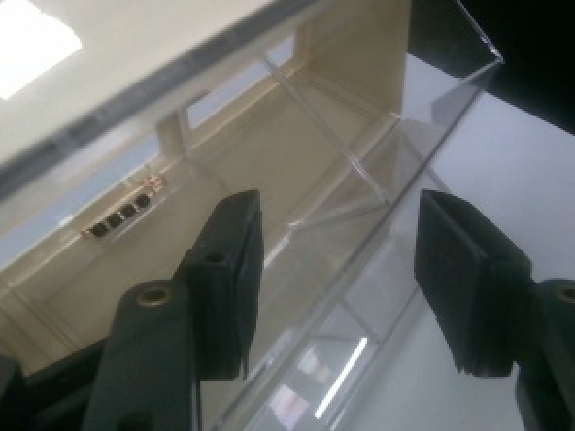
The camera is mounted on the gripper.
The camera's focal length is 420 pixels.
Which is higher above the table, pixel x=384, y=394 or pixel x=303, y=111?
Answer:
Pixel x=303, y=111.
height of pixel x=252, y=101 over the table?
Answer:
Around 13.3 centimetres.
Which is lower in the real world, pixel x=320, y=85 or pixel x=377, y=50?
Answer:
Pixel x=320, y=85.
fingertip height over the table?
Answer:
Around 24.2 centimetres.
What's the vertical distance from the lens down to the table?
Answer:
Around 33.8 centimetres.
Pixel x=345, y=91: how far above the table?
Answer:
Around 12.9 centimetres.
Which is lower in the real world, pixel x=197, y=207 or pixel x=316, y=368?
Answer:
Pixel x=316, y=368.
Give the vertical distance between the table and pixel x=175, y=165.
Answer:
Around 13.3 centimetres.
